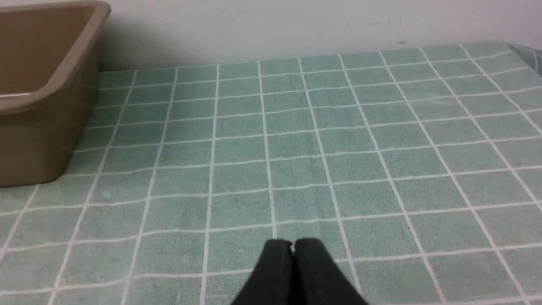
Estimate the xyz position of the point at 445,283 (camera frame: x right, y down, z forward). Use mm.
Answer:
(109, 82, 301)

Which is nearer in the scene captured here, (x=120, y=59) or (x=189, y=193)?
(x=189, y=193)

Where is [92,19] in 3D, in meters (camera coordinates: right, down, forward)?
(-0.170, -0.127, 0.464)

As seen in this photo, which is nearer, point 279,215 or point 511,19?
point 279,215

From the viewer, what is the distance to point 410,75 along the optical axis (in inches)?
20.61

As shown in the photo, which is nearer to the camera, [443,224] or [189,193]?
[443,224]

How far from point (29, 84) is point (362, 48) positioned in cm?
38.5

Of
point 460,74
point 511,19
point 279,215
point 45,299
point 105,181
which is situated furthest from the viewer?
point 511,19

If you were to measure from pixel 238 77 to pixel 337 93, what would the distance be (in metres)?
0.12

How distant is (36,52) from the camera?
1.700 ft

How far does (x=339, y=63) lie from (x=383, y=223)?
26.4cm

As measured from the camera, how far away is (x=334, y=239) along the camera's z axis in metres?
0.34

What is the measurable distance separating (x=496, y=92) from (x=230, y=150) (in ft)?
0.89

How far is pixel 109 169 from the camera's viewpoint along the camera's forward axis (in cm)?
42.6

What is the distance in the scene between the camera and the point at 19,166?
1.268 feet

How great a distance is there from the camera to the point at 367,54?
0.57m

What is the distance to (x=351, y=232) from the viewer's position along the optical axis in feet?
1.12

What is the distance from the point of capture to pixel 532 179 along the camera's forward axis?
1.228 ft

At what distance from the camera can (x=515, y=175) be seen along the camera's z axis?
0.38 m

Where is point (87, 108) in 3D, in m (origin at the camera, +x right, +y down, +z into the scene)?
(-0.183, -0.044, 0.486)

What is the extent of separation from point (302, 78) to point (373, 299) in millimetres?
299

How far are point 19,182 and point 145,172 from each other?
10.0cm

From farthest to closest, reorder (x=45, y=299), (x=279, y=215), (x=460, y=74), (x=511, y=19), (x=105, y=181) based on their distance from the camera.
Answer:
(x=511, y=19) → (x=460, y=74) → (x=105, y=181) → (x=279, y=215) → (x=45, y=299)
